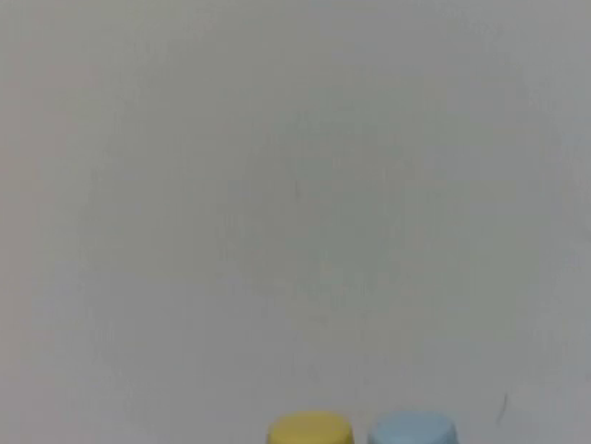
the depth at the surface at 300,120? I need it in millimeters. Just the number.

606

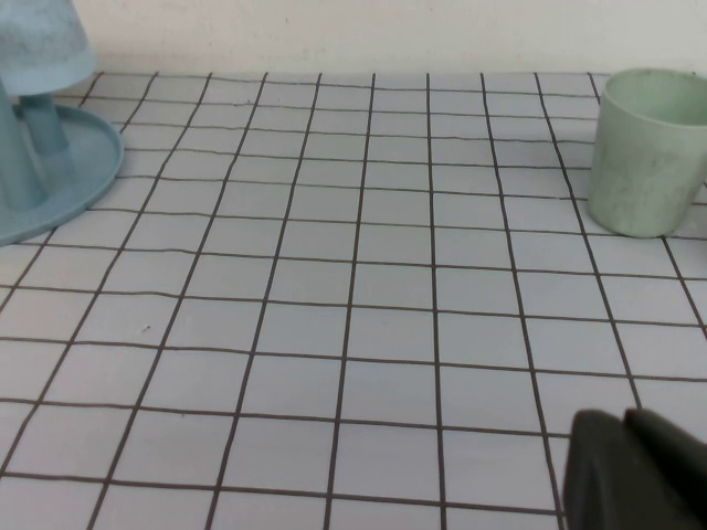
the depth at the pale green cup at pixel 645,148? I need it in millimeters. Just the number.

351

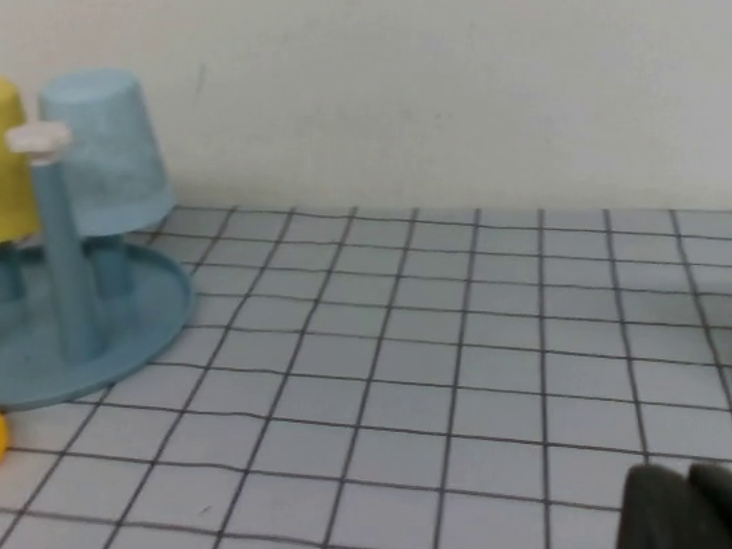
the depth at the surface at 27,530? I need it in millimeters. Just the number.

330

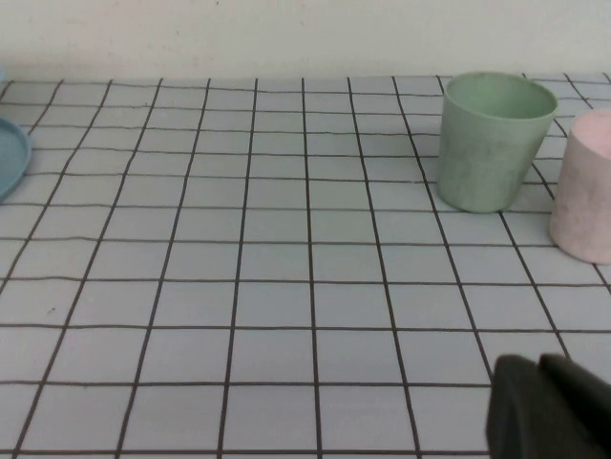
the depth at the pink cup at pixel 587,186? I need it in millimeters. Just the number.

344

